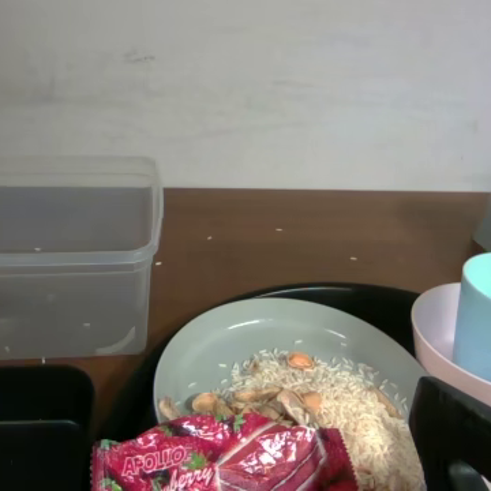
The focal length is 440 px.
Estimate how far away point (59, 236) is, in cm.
46.6
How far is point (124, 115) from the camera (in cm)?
57.5
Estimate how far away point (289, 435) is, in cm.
24.7
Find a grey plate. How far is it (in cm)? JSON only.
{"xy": [248, 326], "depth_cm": 36.0}
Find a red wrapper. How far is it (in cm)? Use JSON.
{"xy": [240, 452], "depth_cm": 23.9}
